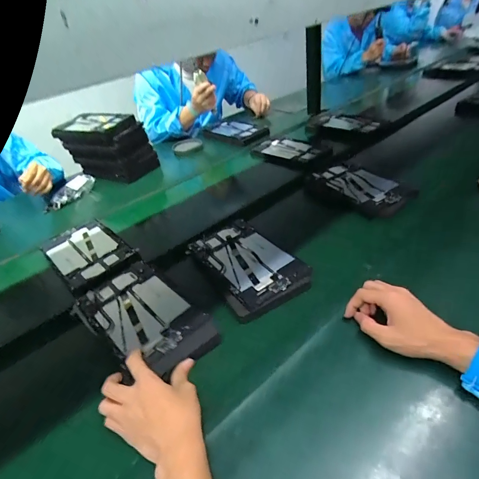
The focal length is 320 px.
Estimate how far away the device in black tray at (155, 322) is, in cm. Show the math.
Opposite edges: (99, 286), (168, 381)
Actual size ≈ 20.6 cm
Size in the image = √((168 - 99)² + (381 - 286)²) = 117 px
Distance = focal length × actual size / size in the image = 320 × 20.6 / 117 = 56.3 cm
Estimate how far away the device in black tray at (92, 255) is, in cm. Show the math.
Opposite edges: (57, 273), (118, 235)
Actual size ≈ 16.7 cm
Size in the image = √((118 - 57)² + (273 - 235)²) = 72 px
Distance = focal length × actual size / size in the image = 320 × 16.7 / 72 = 74.2 cm
